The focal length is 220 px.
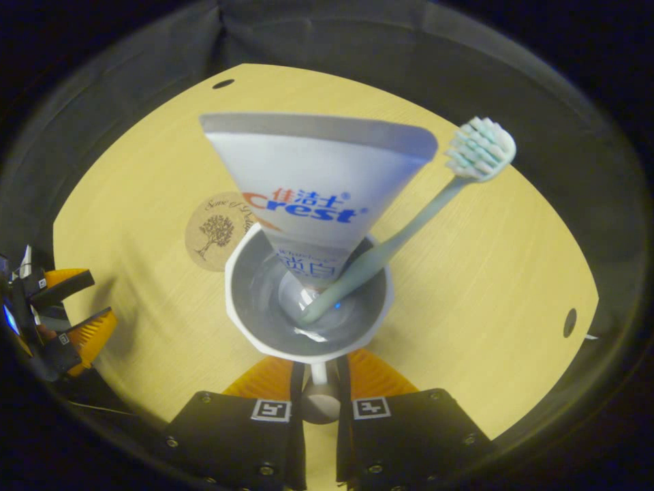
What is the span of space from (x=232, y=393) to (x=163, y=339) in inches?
7.49

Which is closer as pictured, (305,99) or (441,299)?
(441,299)

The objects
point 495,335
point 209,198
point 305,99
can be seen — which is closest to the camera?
point 495,335

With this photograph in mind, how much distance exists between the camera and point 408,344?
6.91 inches

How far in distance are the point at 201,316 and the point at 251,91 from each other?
469 mm

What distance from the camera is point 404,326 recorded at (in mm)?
182

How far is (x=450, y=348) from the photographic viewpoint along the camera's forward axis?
0.170m

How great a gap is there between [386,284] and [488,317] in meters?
0.184

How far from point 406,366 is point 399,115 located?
1.273 ft

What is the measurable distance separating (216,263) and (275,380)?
16.2cm

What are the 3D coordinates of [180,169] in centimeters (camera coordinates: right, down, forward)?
(-21.8, -13.2, 25.7)

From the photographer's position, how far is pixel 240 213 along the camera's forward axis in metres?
0.228

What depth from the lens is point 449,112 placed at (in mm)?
280

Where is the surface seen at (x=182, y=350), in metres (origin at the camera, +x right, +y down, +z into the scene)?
(-0.160, 0.132, 0.178)

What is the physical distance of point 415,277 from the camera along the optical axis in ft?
0.648

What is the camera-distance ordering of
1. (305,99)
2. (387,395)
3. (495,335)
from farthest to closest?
(305,99), (495,335), (387,395)

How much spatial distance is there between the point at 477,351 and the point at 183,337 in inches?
12.63

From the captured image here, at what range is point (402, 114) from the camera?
11.15 inches

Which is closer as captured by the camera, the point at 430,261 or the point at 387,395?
the point at 387,395

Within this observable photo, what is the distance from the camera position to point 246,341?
0.601 ft

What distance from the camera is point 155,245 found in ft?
0.715

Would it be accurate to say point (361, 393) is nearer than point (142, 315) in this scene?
Yes

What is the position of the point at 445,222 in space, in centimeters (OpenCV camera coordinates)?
(13.1, -2.9, 21.6)
